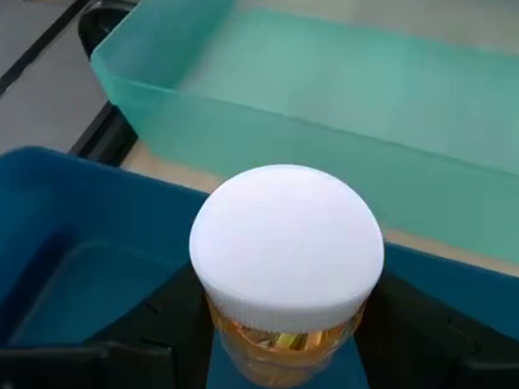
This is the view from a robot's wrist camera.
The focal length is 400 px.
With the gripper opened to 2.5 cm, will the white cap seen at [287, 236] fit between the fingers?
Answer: No
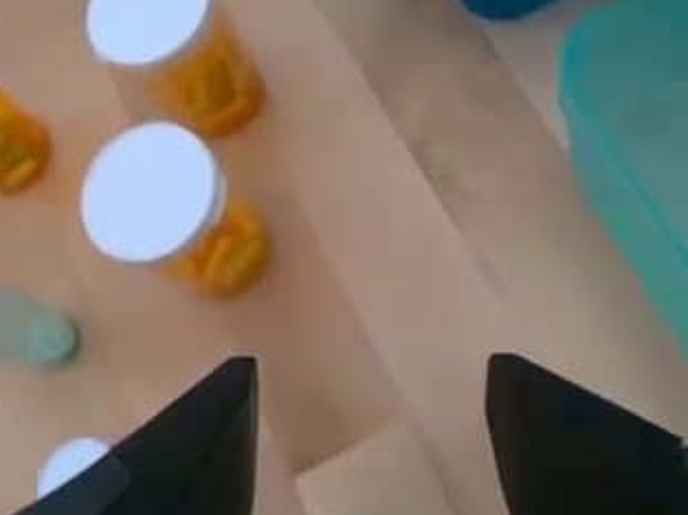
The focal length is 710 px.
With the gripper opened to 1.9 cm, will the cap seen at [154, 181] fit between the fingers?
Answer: No
